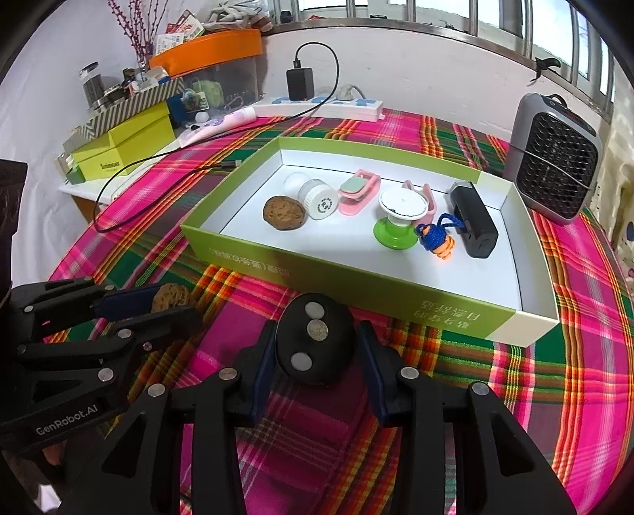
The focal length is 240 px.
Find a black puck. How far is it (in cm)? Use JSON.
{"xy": [313, 345], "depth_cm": 10.8}
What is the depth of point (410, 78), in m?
0.390
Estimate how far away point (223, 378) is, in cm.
7.3
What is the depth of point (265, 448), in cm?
9.1
